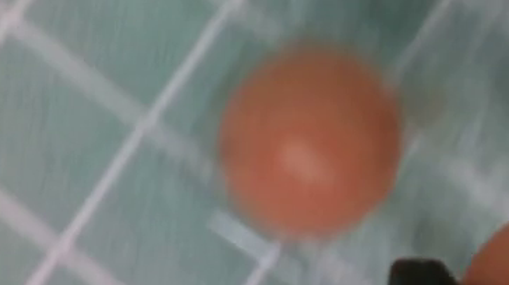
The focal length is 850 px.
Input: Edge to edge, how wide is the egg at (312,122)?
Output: 4 cm or so.
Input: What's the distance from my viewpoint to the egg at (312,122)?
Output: About 18 cm.
